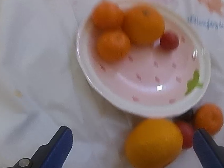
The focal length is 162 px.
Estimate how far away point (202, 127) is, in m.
0.19
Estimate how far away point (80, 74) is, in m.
0.19
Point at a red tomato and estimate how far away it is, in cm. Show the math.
Pixel: (169, 40)
Endpoints: (167, 51), (171, 31)
Size in pixels = √((171 - 167)² + (51 - 31)²) = 20 px
True size ≈ 3.1 cm
Distance from the camera = focal length · true size / size in pixels = 162 · 3.1 / 20 = 25.1 cm
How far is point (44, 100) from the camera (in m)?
0.17
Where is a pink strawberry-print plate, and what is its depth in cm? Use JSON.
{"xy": [152, 89], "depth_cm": 21.9}
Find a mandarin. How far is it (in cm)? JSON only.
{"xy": [208, 119], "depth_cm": 18.9}
